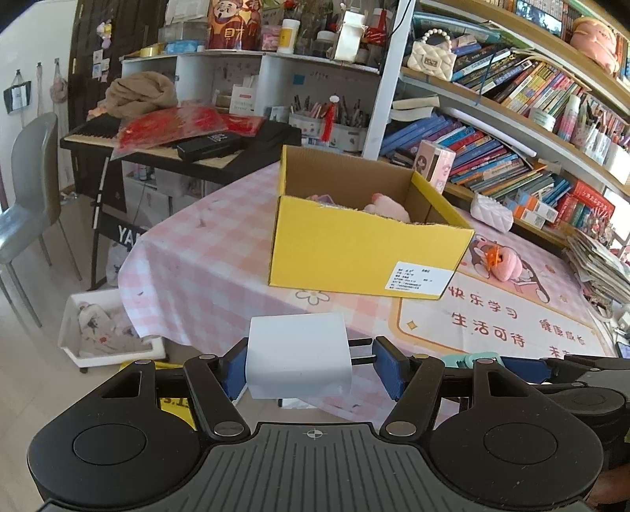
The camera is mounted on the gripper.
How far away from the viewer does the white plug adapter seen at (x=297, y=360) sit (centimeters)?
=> 12.4 cm.
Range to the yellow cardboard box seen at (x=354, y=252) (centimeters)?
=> 32.7 cm.
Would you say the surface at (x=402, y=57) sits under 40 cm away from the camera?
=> No.
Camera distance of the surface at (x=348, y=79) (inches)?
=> 36.0 in.
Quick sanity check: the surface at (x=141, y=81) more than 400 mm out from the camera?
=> Yes.
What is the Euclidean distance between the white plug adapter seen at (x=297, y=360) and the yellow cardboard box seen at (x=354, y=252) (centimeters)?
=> 21.8 cm.
